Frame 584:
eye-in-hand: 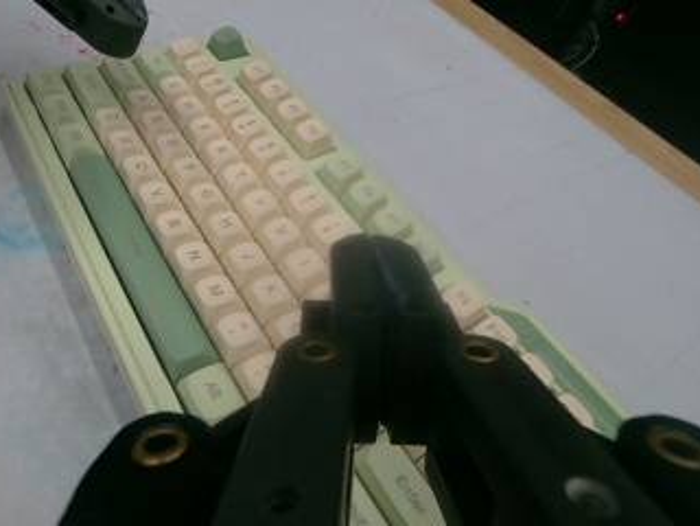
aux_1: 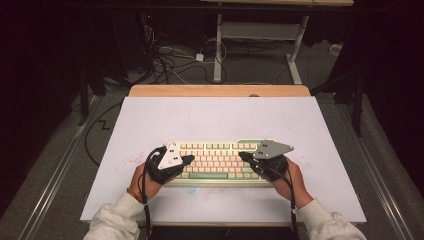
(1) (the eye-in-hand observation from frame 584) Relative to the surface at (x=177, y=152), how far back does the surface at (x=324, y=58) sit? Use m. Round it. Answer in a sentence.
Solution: How much farther the surface at (x=324, y=58) is than the surface at (x=177, y=152) from the camera: 0.14 m.
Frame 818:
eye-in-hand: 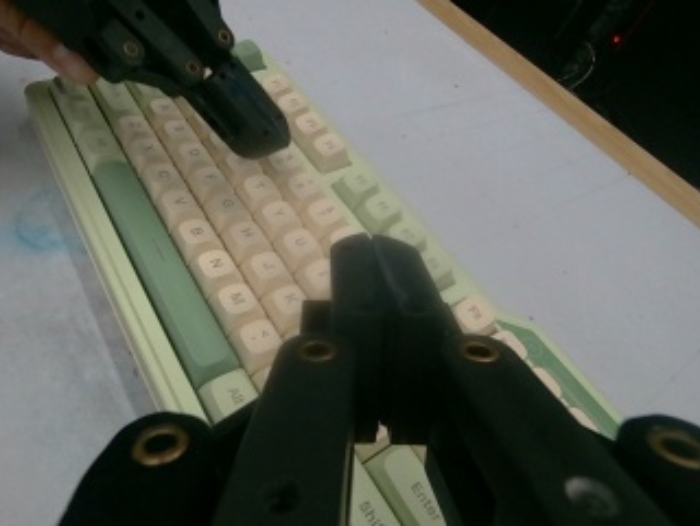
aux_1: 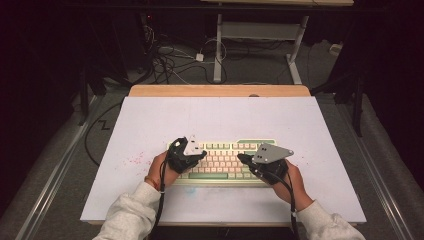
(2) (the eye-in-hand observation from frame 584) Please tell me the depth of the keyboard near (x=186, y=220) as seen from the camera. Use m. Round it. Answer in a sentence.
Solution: The distance from the camera to the keyboard near (x=186, y=220) is 0.20 m.
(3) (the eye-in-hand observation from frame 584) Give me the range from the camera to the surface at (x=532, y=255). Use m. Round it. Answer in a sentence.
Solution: The z-distance from the camera to the surface at (x=532, y=255) is 0.28 m.
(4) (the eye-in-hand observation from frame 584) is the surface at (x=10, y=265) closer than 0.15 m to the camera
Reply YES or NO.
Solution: NO
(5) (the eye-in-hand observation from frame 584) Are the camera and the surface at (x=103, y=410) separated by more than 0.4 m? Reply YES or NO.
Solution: NO
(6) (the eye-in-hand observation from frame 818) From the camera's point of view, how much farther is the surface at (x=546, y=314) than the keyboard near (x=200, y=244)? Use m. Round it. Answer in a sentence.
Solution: The camera's distance to the surface at (x=546, y=314) is greater than its distance to the keyboard near (x=200, y=244) by 0.07 m.
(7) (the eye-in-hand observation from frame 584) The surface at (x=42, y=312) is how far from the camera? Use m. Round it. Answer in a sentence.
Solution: The image puts the surface at (x=42, y=312) at a depth of 0.19 m.
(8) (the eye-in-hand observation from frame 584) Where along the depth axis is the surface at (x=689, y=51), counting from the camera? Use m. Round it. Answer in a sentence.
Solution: From where the picture was taken, the surface at (x=689, y=51) is about 1.49 m away.
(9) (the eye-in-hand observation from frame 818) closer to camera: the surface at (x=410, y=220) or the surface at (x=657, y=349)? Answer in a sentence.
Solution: Comparing the surface at (x=410, y=220) and the surface at (x=657, y=349), the smaller distance from the camera belongs to the surface at (x=410, y=220).
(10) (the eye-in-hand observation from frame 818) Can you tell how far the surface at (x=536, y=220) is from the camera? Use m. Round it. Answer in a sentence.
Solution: The camera sees the surface at (x=536, y=220) at a depth of 0.32 m.
